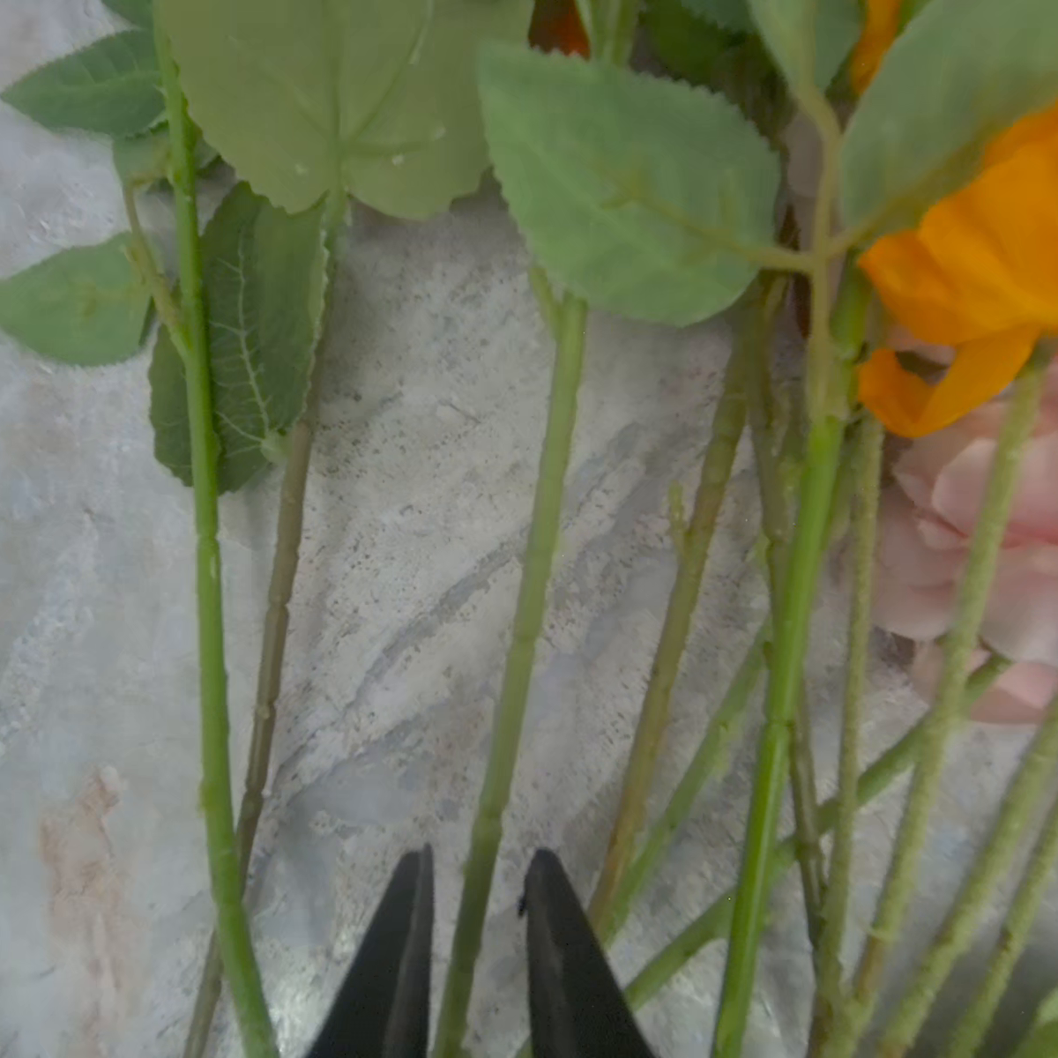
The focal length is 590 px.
the broad leaf seen at (635,170) len: 45 mm
